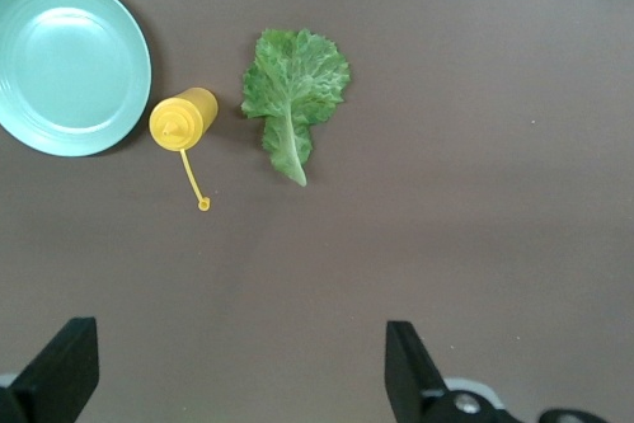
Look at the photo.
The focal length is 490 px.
Imagine a barrier running down the left edge of the frame. Which would be nearer to it sideways, the green lettuce leaf or the yellow mustard bottle at (182, 120)?
the yellow mustard bottle
If the green lettuce leaf and the yellow mustard bottle at (182, 120) traded places in a tray, with the yellow mustard bottle at (182, 120) moving to where the green lettuce leaf is, which way in the image would the yellow mustard bottle at (182, 120) move, right or left?
right
